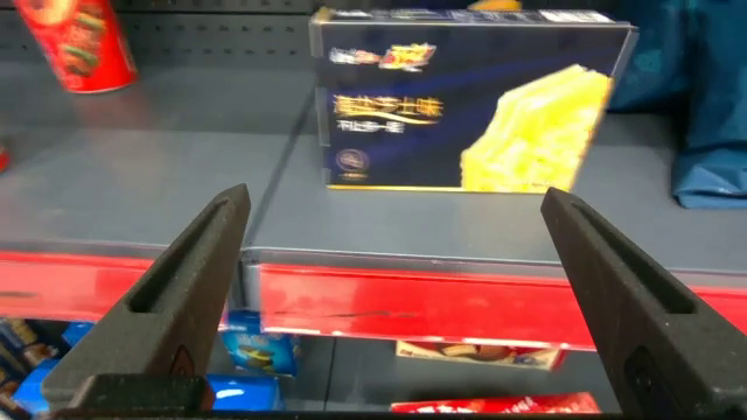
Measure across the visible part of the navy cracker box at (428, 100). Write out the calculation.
Physical size: about 16.7 cm
Edge pixels: (317, 99), (606, 102)
Size in pixels = sqrt((606 - 317)^2 + (102 - 99)^2) = 289 px
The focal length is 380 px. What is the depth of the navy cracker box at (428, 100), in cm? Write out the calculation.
Distance from the camera = focal length * physical size / size in pixels = 380 * 16.7 / 289 = 22.0 cm
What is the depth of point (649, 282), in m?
0.084
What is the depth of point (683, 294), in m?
0.079
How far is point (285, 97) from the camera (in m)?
0.385
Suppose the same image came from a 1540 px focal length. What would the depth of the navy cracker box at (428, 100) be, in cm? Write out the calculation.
Distance from the camera = focal length * physical size / size in pixels = 1540 * 16.7 / 289 = 89.0 cm
